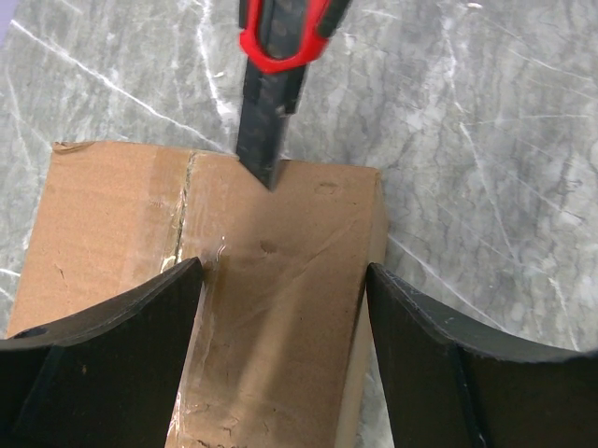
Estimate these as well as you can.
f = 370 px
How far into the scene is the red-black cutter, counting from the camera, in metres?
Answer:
0.112m
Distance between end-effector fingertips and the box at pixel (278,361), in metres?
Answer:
0.035m
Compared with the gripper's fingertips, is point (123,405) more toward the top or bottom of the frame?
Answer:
bottom
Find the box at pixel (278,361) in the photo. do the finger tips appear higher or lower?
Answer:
higher
